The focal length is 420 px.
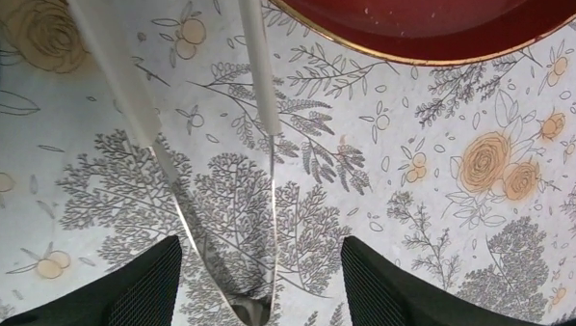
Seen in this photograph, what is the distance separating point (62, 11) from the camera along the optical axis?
0.149m

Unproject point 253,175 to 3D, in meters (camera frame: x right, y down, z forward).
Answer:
(-0.017, 0.006, 0.201)

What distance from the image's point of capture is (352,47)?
0.563 feet

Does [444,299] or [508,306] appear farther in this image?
[508,306]

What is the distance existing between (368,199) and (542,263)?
0.612 feet

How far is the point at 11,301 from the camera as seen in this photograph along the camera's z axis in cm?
17.4

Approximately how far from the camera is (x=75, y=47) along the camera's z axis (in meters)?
0.154

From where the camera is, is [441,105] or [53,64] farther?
[441,105]

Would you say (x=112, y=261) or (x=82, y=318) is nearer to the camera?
(x=82, y=318)

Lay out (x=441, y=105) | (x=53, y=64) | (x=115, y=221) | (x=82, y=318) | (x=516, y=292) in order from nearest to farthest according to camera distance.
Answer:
(x=82, y=318)
(x=53, y=64)
(x=115, y=221)
(x=441, y=105)
(x=516, y=292)

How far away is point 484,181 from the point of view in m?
0.266

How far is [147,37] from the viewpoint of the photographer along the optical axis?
0.535 feet

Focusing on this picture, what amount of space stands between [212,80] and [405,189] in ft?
0.425

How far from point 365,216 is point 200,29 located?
134 mm

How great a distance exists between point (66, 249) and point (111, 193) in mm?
32

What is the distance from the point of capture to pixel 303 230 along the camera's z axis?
223 mm

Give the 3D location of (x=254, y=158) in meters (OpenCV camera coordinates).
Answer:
(-0.016, -0.002, 0.198)

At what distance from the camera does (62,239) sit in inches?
6.86

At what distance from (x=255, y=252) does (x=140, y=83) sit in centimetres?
10.3

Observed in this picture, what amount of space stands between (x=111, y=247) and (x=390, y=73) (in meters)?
0.159

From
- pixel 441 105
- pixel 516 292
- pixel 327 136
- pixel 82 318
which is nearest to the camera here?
pixel 82 318

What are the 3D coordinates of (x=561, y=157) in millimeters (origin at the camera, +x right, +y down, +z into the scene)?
(185, -3, 288)

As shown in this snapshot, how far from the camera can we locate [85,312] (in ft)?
0.246
